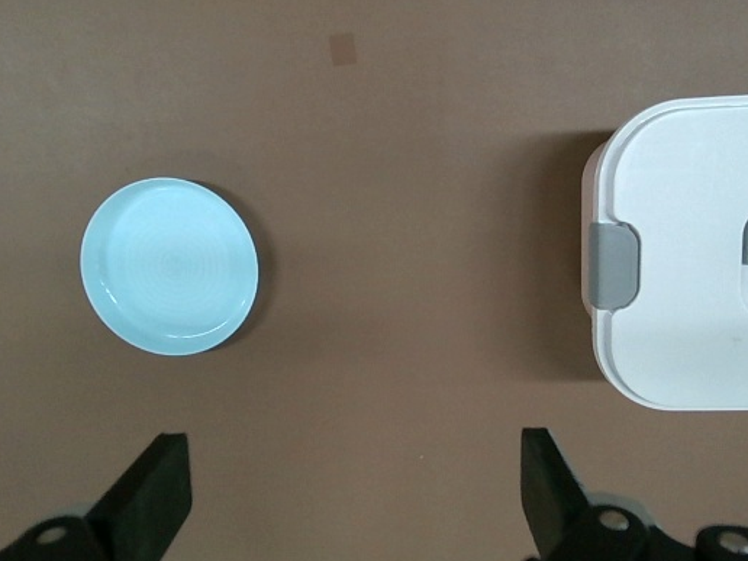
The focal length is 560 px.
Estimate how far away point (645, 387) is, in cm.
42.3
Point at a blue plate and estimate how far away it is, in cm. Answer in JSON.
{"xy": [168, 258], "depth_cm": 58.6}
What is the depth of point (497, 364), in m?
0.586
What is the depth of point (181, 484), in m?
0.146
